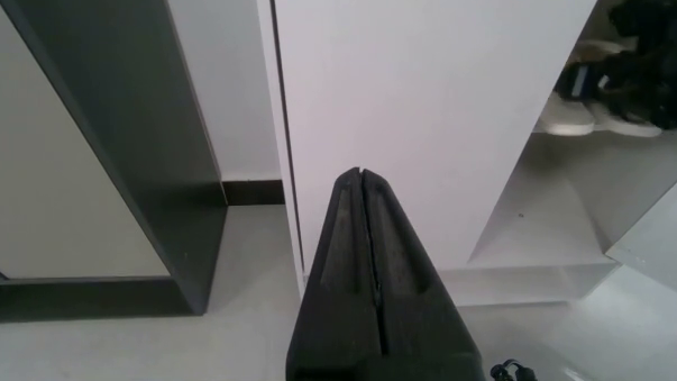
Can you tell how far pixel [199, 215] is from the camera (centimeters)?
70.2 centimeters
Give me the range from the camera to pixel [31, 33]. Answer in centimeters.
32.2 centimeters
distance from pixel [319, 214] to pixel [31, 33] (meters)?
0.364 meters
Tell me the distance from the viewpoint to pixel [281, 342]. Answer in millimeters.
671 millimeters
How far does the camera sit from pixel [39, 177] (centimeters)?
43.1 centimeters
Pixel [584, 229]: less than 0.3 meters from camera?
No
